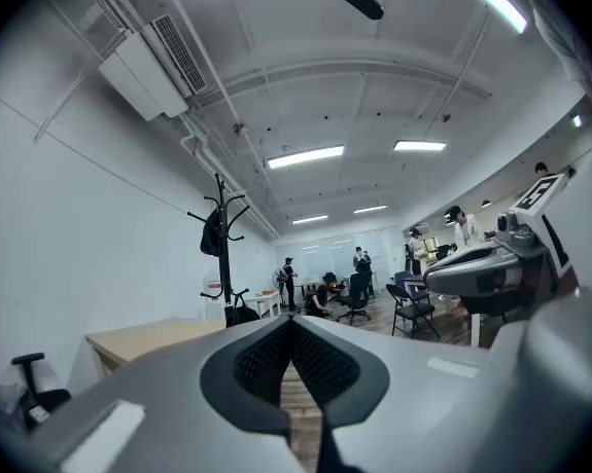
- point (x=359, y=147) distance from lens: 10.4 feet.
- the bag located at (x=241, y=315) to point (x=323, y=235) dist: 16.5 feet.
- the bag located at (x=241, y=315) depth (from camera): 2.2 feet.
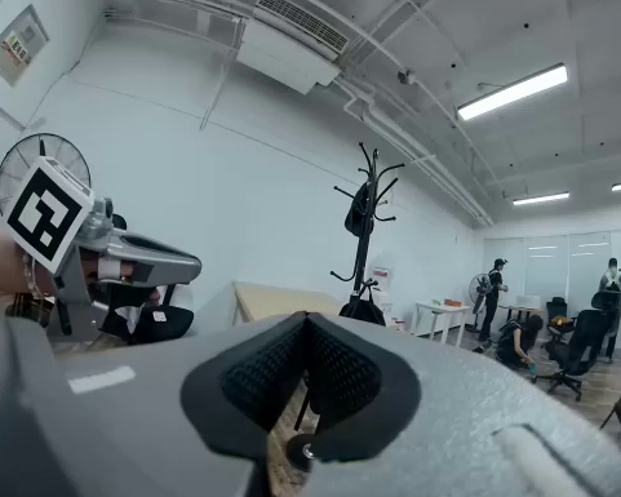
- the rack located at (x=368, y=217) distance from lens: 3.0 feet.
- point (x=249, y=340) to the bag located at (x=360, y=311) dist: 2.6 feet.
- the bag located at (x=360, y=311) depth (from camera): 2.7 feet.
